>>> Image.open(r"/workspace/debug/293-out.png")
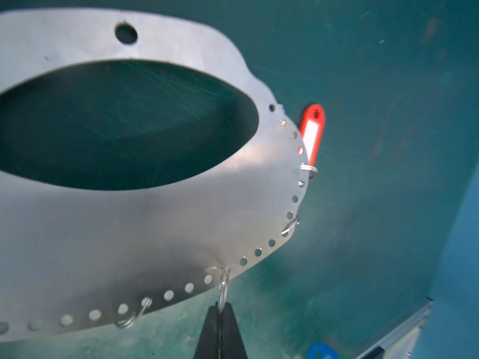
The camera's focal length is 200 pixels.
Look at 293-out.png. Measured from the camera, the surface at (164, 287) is 0.095 meters away.
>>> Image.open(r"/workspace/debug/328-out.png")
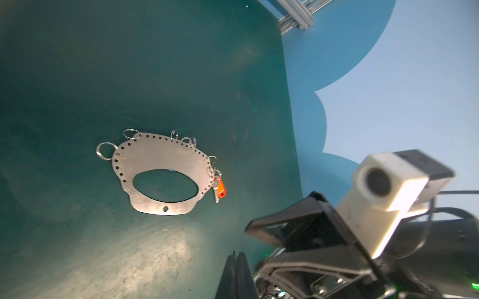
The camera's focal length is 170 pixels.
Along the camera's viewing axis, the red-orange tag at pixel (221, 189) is 0.365 meters out.
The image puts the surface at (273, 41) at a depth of 0.576 meters.
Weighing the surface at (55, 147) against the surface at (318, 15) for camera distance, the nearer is the surface at (55, 147).
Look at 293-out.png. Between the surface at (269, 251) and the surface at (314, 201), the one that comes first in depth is the surface at (269, 251).
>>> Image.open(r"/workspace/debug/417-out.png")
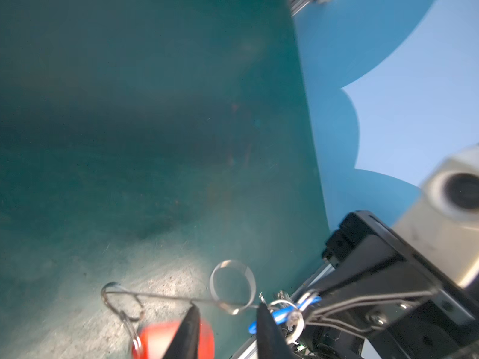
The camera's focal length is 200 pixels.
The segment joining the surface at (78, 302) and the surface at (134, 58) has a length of 0.303 meters.
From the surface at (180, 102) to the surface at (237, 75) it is 0.154 meters.
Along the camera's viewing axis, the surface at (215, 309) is 0.329 meters out.
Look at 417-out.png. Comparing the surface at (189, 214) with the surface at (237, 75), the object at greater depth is the surface at (237, 75).
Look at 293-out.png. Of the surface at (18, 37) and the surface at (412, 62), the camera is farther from the surface at (412, 62).
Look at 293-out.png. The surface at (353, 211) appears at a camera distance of 0.220 meters.
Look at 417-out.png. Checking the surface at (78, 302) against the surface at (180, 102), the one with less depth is the surface at (78, 302).
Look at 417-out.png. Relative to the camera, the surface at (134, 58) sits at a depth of 0.291 meters.
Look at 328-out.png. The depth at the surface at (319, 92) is 0.592 meters.
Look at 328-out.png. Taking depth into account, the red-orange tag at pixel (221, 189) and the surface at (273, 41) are 0.519 meters apart.
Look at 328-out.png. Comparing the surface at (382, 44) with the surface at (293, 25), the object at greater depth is the surface at (293, 25).
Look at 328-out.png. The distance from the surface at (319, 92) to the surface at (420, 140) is 0.305 meters.
